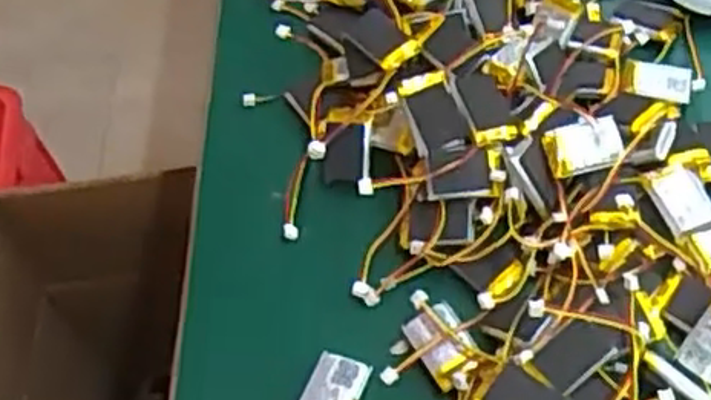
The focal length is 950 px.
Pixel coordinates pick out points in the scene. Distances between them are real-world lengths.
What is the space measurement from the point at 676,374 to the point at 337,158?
6.82 inches

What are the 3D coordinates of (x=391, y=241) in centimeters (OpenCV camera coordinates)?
(1.6, 1.7, 40.4)

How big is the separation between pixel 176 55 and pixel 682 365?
56.38 inches

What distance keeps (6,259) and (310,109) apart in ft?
1.754

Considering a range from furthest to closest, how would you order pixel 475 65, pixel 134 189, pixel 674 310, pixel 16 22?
1. pixel 16 22
2. pixel 134 189
3. pixel 475 65
4. pixel 674 310

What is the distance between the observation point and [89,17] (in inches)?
68.79

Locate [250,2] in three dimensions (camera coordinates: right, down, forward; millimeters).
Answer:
(-54, -104, 506)

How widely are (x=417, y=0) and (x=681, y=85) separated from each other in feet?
0.431

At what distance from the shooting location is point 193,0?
1667mm

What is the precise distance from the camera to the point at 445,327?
37.5 centimetres

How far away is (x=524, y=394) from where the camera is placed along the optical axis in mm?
334

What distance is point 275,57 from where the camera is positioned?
18.59 inches

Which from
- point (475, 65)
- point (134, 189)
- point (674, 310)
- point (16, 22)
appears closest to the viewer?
point (674, 310)

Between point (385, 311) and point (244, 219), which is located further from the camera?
point (244, 219)

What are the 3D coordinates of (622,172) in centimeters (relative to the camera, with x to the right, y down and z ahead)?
(10.9, -1.1, 37.9)

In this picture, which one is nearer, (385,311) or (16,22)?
(385,311)

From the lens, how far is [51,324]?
3.243ft

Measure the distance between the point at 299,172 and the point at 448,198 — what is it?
0.275ft

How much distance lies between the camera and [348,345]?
38.7cm

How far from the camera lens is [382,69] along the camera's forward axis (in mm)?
428

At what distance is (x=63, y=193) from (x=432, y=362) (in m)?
0.558

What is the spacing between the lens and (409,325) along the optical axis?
37.8cm
